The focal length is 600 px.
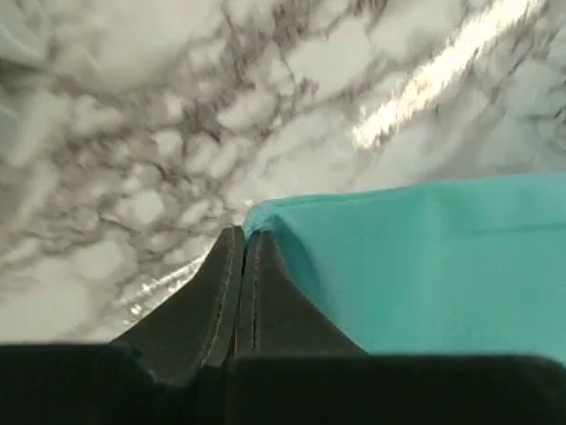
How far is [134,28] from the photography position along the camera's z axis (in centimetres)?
39.4

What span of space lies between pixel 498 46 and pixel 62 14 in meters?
0.295

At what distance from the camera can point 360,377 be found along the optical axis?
3.3 cm

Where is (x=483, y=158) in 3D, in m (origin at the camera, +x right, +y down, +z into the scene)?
(0.129, -0.035, 0.382)

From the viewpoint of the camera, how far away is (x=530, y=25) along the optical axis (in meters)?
0.389

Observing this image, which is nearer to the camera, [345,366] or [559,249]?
[345,366]

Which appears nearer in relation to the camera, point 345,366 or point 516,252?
point 345,366

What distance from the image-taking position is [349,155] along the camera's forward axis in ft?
1.258

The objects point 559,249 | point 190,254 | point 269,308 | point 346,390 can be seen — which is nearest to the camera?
point 346,390

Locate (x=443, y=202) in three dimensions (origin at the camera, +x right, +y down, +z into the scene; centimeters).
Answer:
(6.3, -0.4, 23.4)

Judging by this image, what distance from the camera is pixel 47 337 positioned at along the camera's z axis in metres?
0.378

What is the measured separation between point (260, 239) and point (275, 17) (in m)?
0.290

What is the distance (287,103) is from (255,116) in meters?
0.022

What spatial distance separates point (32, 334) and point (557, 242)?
309mm

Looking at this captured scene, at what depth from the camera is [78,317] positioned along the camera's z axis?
378 millimetres

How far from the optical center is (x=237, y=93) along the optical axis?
15.30 inches

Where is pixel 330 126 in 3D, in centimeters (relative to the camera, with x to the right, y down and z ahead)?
(3.1, -5.6, 38.5)

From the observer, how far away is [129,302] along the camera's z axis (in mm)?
379

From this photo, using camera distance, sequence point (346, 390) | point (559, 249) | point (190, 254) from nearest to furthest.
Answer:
point (346, 390) < point (559, 249) < point (190, 254)

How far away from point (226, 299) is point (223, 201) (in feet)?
0.939

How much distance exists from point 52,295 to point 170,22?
0.195 meters

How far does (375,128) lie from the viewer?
385 millimetres

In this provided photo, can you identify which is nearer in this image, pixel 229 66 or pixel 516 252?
pixel 516 252
